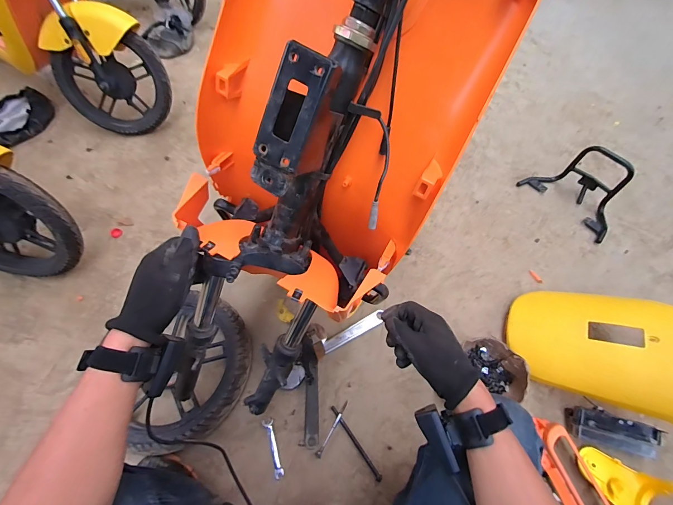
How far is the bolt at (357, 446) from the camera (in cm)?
76.9
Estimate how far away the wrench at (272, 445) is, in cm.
76.5
